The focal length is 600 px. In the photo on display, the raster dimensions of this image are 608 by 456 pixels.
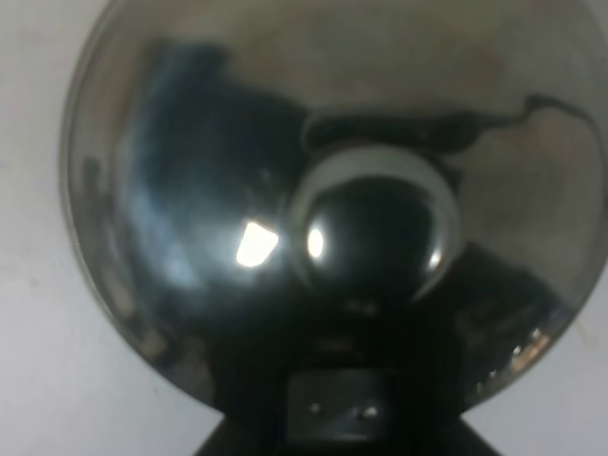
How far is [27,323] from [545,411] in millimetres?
178

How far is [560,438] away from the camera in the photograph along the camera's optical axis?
0.217 metres

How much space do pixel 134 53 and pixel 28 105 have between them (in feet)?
0.115

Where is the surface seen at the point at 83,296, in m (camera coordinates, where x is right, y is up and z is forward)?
(-0.069, -0.022, 0.188)

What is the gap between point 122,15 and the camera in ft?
0.557

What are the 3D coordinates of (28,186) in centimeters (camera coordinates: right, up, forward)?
(-8.2, 1.2, 17.9)

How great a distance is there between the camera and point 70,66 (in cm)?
17.3

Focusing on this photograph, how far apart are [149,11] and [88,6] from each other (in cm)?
1.7

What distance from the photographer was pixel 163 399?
19.9 centimetres

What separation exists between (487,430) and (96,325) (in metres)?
0.139

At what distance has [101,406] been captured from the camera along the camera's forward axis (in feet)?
0.648

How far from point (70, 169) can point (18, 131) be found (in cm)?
1.8

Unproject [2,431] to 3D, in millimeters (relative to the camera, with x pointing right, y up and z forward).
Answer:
(-98, -67, 196)

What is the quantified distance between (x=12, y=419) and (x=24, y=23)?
12.4cm

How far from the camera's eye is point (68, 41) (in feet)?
0.563

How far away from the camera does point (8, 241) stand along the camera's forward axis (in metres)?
0.182

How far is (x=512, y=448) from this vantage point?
21.6 cm

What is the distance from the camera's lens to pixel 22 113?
0.175 metres
